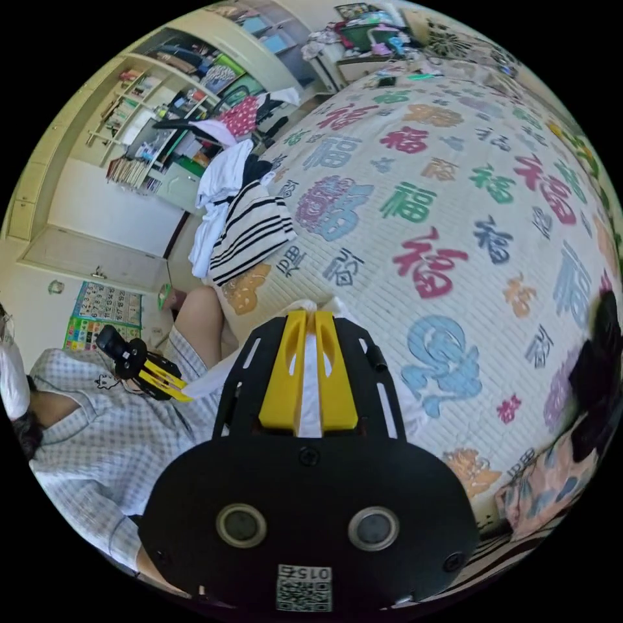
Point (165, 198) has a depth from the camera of 134 cm.
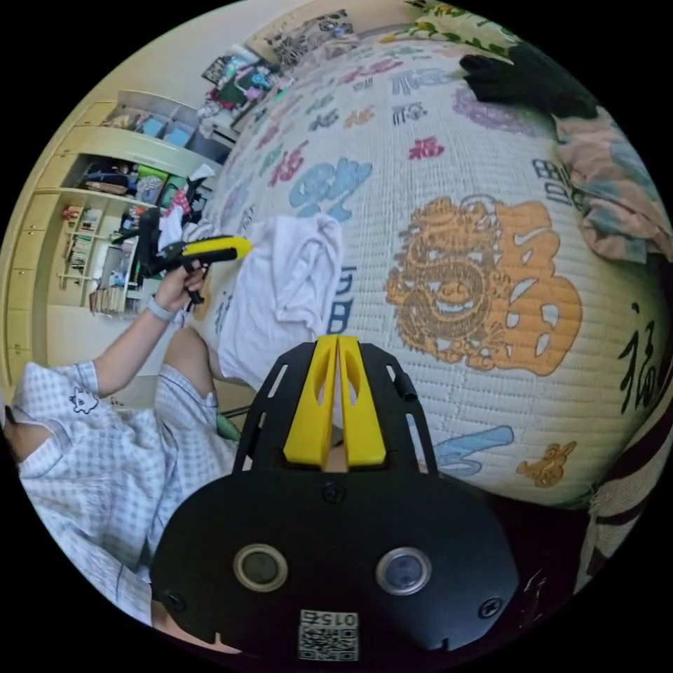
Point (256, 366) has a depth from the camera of 32 cm.
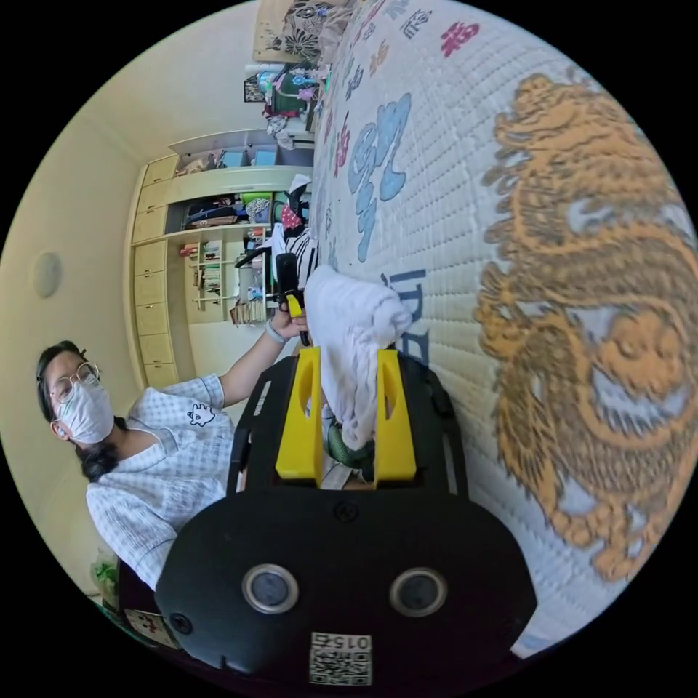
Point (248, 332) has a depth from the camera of 284 cm.
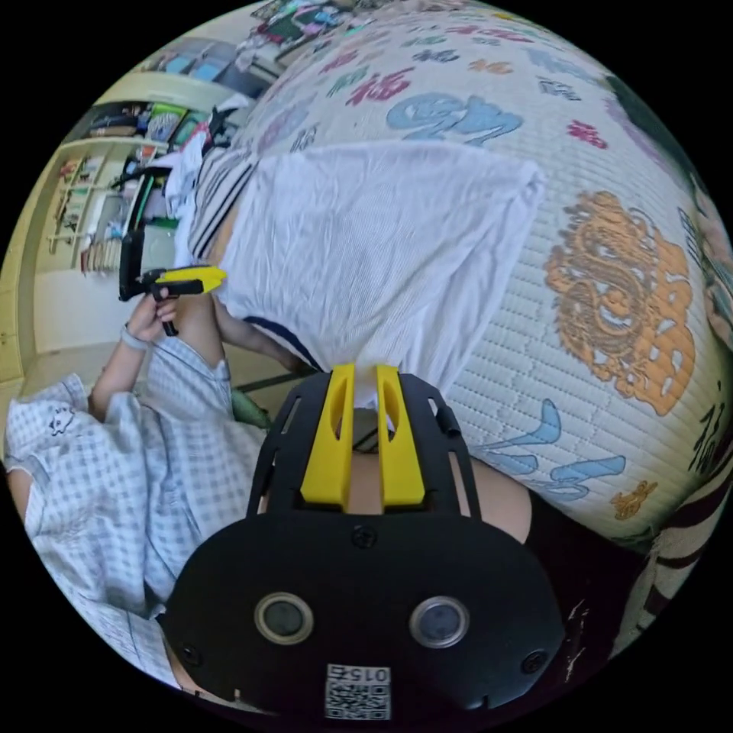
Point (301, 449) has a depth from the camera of 7 cm.
